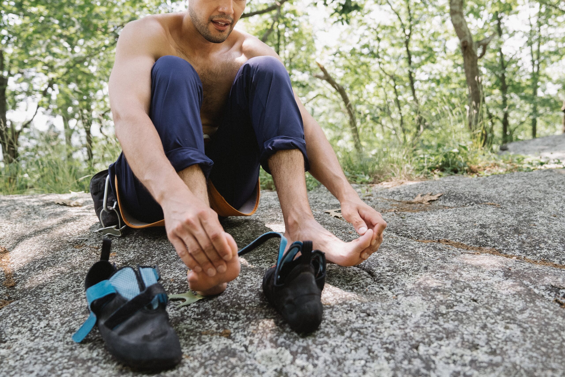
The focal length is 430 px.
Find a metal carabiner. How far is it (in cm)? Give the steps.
Pixel: (107, 210)
Endpoints: (106, 176), (112, 235)
Span in pixels = sqrt((112 - 106)**2 + (235 - 176)**2) = 59 px
Physical span ~ 17.5 cm
Depth = focal length * physical span / span in pixels = 430 * 17.5 / 59 = 127.5 cm
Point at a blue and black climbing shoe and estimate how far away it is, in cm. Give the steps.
Pixel: (130, 315)
Endpoints: (103, 242), (162, 368)
Span in pixels = sqrt((162 - 103)**2 + (368 - 242)**2) = 139 px
Physical span ~ 23.8 cm
Depth = focal length * physical span / span in pixels = 430 * 23.8 / 139 = 73.6 cm
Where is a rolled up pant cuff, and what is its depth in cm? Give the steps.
Pixel: (281, 146)
Endpoints: (261, 153), (306, 147)
Span in pixels = sqrt((306 - 261)**2 + (153 - 147)**2) = 45 px
Physical span ~ 11.4 cm
Depth = focal length * physical span / span in pixels = 430 * 11.4 / 45 = 108.9 cm
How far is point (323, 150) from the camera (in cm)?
119.2
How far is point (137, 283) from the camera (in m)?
0.788
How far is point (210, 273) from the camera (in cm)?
79.0
